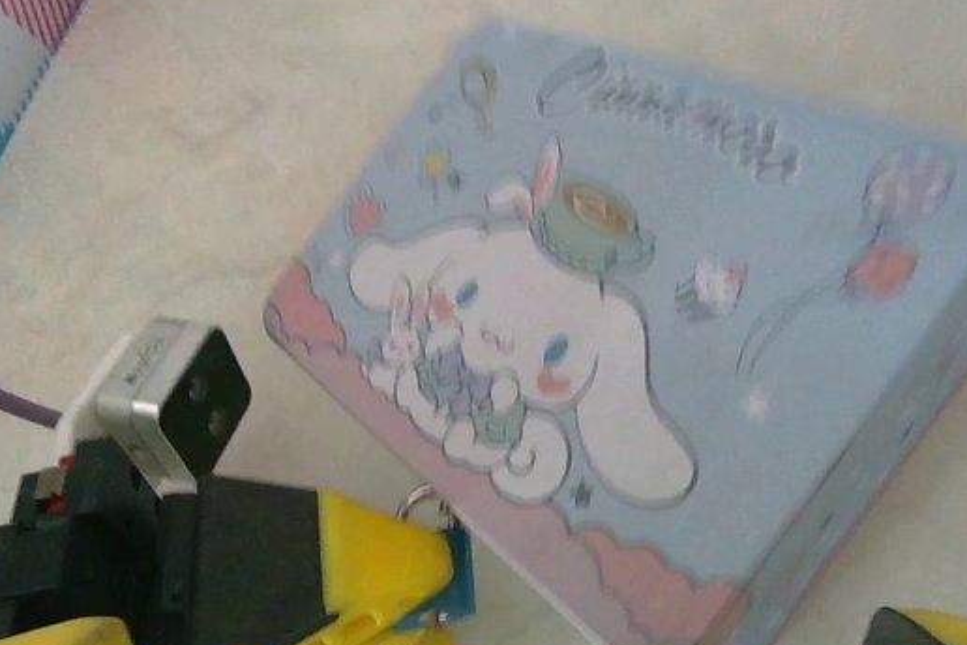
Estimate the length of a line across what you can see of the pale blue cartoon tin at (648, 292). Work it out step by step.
True size ≈ 12.9 cm
Endpoints: (473, 532), (791, 97)
Apparent size = √((791 - 473)² + (532 - 97)²) = 539 px
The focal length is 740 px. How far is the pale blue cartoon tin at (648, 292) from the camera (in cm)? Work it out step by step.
Distance = focal length × true size / apparent size = 740 × 12.9 / 539 = 17.7 cm
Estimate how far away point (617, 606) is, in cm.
15.3
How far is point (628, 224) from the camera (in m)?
0.18
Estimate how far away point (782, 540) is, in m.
0.14
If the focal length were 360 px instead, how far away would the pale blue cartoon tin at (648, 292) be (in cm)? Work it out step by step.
Distance = focal length × true size / apparent size = 360 × 12.9 / 539 = 8.6 cm
